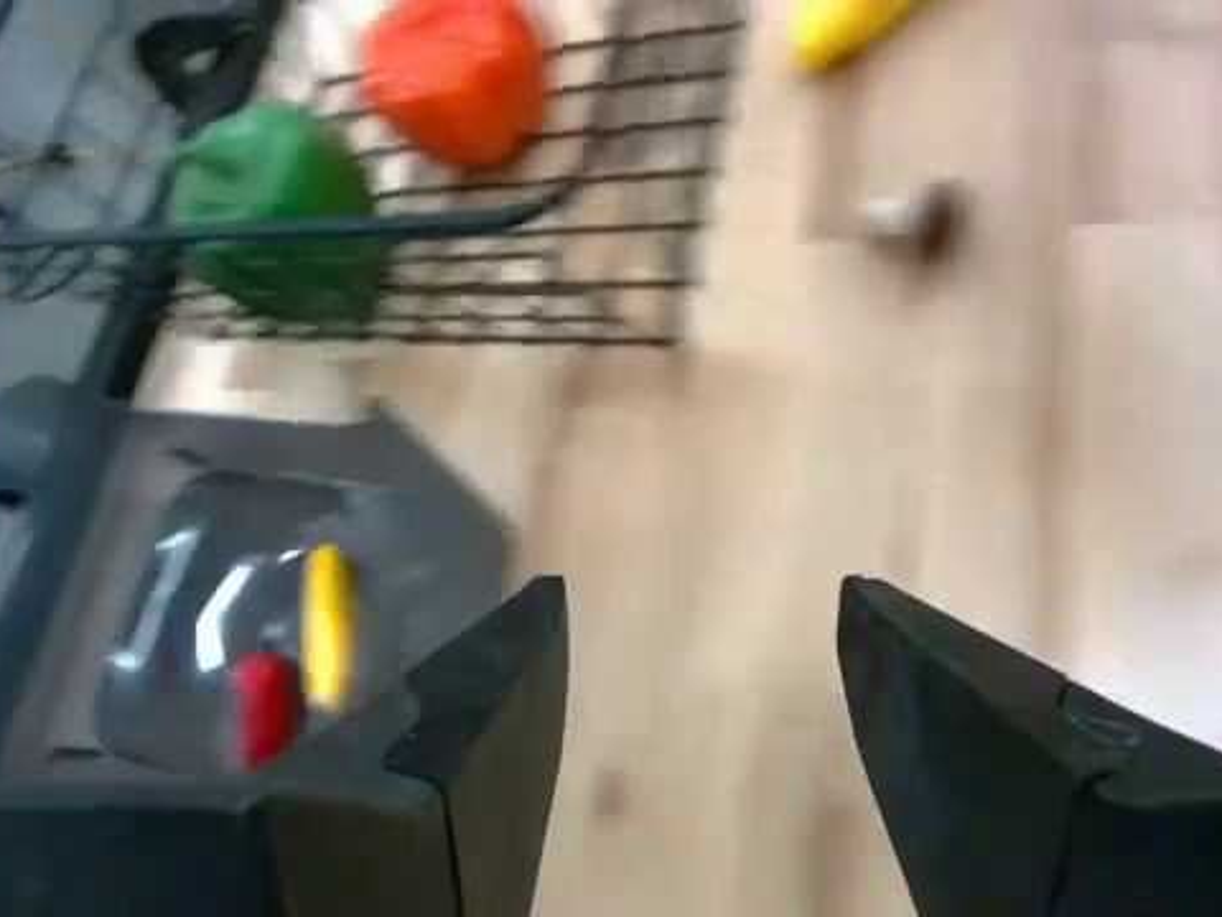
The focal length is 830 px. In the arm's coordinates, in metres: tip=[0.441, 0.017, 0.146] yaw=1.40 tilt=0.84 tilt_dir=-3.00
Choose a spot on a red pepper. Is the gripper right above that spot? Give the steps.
Red pepper: at (456, 90)
Going straight down, the gripper lands at: (838, 740)
Error right in the image: about -0.112 m
Error up in the image: about 0.241 m
Image right, in the arm's axes = (cos(yaw), sin(yaw)) = (cos(1.40), sin(1.40)) = (0.170, 0.985)
Image up, in the arm's axes = (-sin(yaw), cos(yaw)) = (-0.985, 0.170)
Move = error right * image right + error up * image up = -0.112 * (0.170, 0.985) + 0.241 * (-0.985, 0.170) = (-0.256, -0.069) m
Target = tip + move = (0.441, 0.017) + (-0.256, -0.069) = (0.185, -0.052) m
Length of the move = sqrt((-0.256)^2 + (-0.069)^2) = 0.265 m
Lined up (within 0.02 m)? 0.265 >= 0.02, so no
